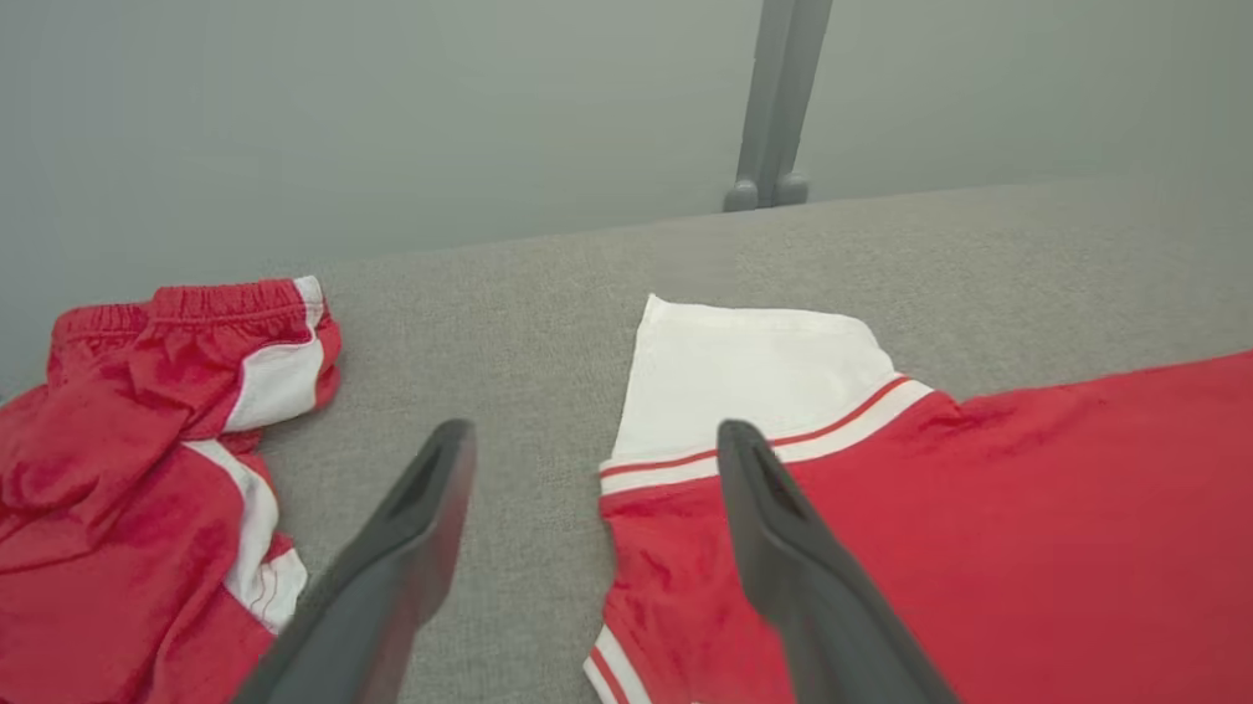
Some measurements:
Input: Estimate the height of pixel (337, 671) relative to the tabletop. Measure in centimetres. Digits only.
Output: 14.4
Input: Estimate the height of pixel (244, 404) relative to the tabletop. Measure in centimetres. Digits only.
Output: 2.8
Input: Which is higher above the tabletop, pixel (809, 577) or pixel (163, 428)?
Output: pixel (809, 577)
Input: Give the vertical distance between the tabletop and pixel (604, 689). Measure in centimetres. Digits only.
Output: 0.0
